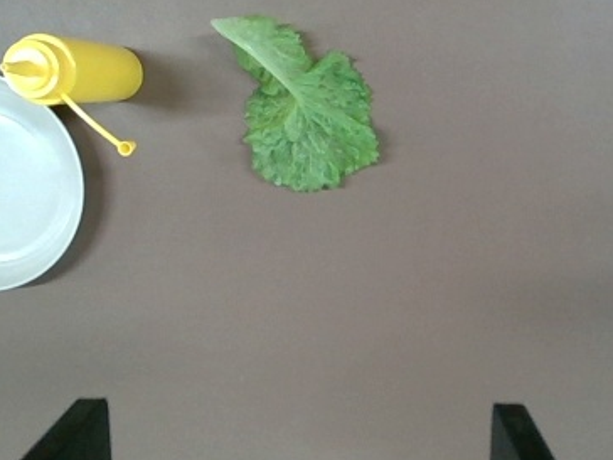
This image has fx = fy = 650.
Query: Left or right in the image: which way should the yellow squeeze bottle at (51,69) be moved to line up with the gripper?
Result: right
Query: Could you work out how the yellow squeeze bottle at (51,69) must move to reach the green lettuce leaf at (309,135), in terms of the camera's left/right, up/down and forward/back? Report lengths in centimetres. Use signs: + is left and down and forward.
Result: -16.1, 3.4, 13.3
